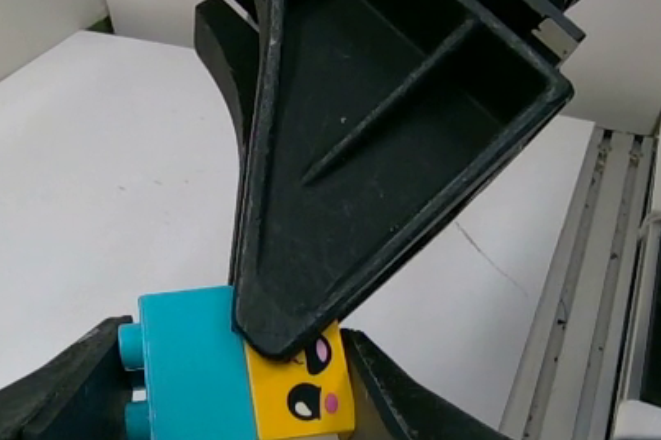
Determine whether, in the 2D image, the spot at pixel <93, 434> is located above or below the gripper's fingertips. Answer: below
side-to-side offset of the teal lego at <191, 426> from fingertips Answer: 0.7 centimeters to the left
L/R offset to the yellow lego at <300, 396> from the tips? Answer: 1.3 centimeters to the right
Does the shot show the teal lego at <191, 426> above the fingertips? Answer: no
